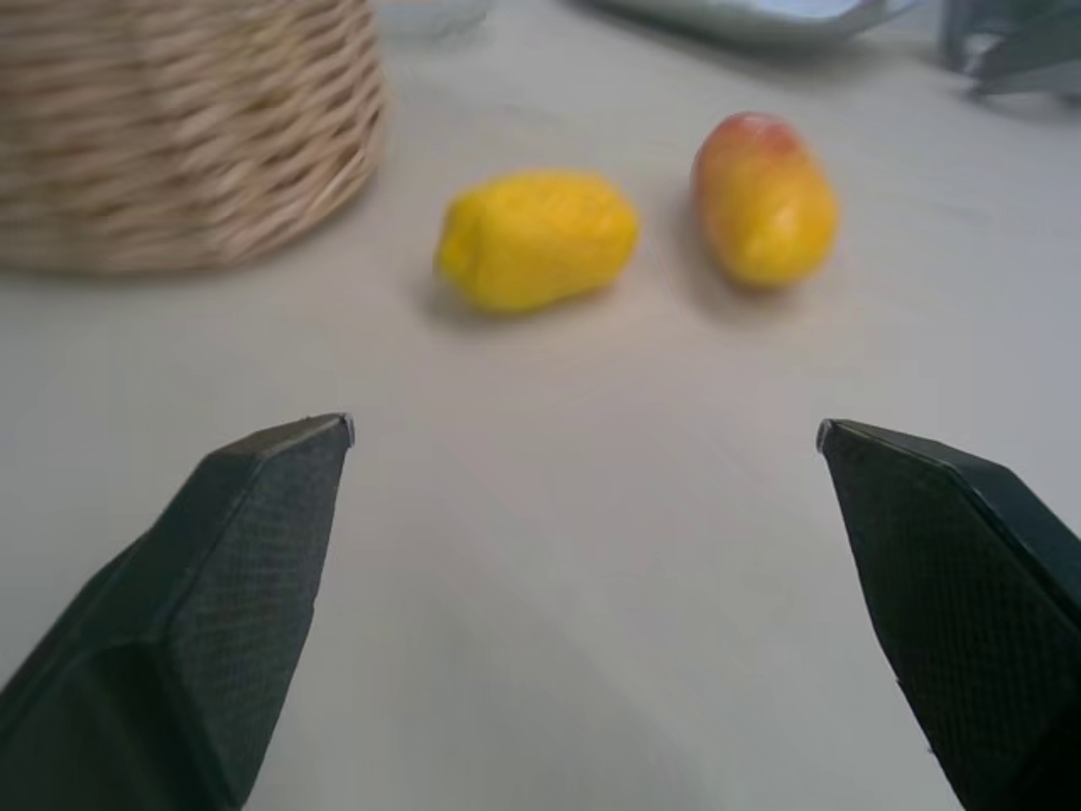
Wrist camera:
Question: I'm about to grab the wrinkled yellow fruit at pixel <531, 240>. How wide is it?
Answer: 0.045 m

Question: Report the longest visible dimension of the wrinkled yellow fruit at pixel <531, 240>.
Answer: 0.076 m

